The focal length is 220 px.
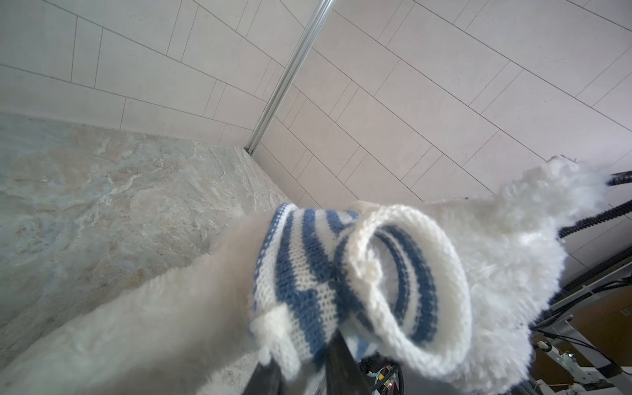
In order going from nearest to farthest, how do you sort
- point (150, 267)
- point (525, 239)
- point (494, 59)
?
point (525, 239) → point (150, 267) → point (494, 59)

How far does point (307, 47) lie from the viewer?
0.79m

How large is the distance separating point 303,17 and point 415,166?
588mm

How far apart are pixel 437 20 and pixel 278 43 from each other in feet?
1.55

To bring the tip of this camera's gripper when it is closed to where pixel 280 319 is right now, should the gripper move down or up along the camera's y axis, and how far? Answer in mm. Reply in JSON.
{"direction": "up", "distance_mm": 17}

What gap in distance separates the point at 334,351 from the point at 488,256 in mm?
83

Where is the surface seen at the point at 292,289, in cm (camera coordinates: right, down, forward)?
(-0.4, 2.7, 7.9)

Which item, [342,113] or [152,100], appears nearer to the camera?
[152,100]

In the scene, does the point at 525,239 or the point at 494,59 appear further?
the point at 494,59

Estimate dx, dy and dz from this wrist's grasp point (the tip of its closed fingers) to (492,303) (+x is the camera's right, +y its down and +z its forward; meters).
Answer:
(0.089, -0.010, 0.009)

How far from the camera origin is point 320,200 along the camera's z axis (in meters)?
0.85

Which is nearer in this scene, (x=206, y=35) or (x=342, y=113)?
(x=206, y=35)

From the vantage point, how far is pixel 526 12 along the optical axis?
0.53 meters

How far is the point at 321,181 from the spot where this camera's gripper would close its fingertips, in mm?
764

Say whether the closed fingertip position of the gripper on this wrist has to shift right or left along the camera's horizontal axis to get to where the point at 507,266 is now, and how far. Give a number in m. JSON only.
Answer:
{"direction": "right", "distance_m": 0.094}

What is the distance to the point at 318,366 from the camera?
0.249 feet

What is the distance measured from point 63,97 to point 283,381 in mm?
693

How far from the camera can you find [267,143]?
933 millimetres

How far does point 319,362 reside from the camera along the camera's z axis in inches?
3.00

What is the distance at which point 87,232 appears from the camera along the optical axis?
34.8cm

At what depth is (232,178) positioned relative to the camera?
0.70 meters

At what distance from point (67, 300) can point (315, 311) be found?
374mm

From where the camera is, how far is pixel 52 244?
1.017 ft

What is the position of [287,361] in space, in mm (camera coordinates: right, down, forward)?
(-5, 45, 71)

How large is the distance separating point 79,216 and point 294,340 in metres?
0.46

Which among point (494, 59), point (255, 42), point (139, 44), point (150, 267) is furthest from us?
point (255, 42)

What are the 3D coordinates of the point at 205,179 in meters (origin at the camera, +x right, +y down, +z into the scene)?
(-0.278, -0.079, 0.615)
